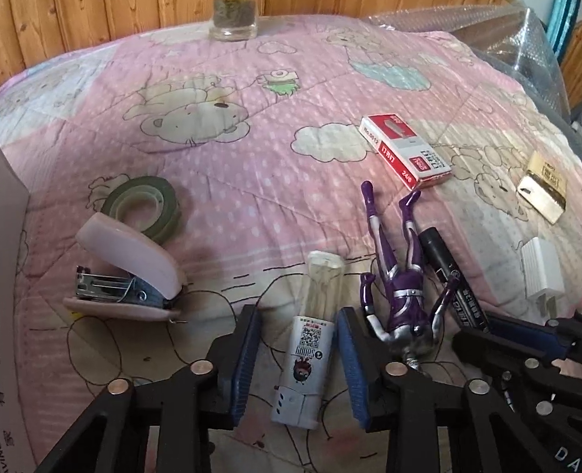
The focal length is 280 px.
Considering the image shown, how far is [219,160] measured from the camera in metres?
0.17

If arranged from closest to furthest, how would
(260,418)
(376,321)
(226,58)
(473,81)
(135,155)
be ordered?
1. (260,418)
2. (376,321)
3. (135,155)
4. (226,58)
5. (473,81)

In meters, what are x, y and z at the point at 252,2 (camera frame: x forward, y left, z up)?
(0.274, 0.052, 0.305)

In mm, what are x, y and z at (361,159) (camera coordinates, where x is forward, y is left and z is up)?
(186, -48, 53)

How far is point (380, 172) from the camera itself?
18.2 cm

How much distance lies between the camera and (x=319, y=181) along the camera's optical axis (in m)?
0.17

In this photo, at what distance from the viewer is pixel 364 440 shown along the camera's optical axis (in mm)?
95

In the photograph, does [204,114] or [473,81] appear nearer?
[204,114]

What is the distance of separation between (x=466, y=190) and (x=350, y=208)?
0.339 ft

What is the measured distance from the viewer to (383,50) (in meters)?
0.34

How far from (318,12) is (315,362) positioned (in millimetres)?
556

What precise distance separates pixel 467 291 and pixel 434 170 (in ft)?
0.28

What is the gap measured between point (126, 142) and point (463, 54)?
63.0 centimetres

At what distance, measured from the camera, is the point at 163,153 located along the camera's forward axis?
0.567 feet

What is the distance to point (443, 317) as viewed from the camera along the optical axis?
123 mm

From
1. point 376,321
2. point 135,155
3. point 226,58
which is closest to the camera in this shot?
point 376,321

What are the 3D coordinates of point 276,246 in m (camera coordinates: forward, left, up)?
(0.143, 0.007, -0.005)

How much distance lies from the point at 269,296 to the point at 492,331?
0.395 feet

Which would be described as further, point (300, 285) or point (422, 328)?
point (300, 285)

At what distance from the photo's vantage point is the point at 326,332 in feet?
0.37

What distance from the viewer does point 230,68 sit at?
9.78 inches

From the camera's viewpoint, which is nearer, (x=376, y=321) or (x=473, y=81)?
(x=376, y=321)

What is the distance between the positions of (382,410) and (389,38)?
53.1 cm
